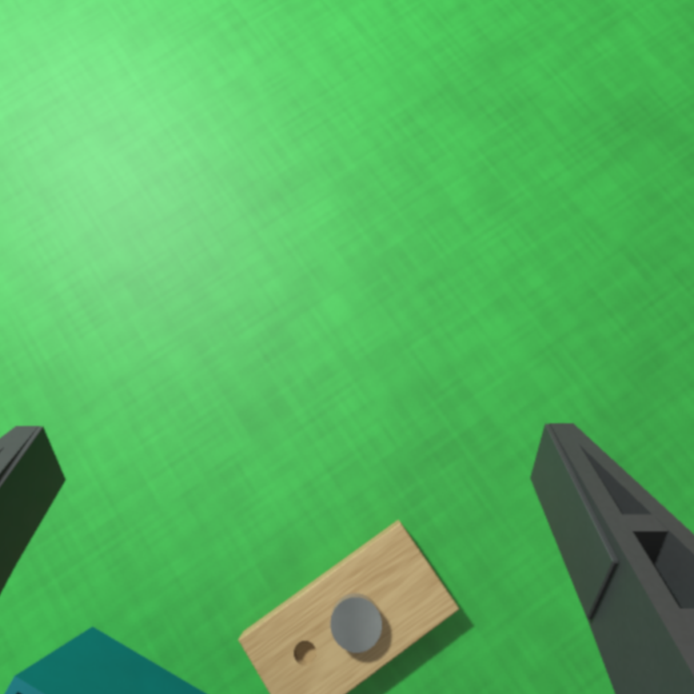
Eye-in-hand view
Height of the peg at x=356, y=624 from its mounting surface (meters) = 0.008 m
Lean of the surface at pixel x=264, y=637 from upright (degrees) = 90°
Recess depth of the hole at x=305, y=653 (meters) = 0.007 m
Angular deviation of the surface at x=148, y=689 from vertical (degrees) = 0°
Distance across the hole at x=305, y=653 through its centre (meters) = 0.011 m
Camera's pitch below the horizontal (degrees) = 78°
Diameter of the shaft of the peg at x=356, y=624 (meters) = 0.024 m
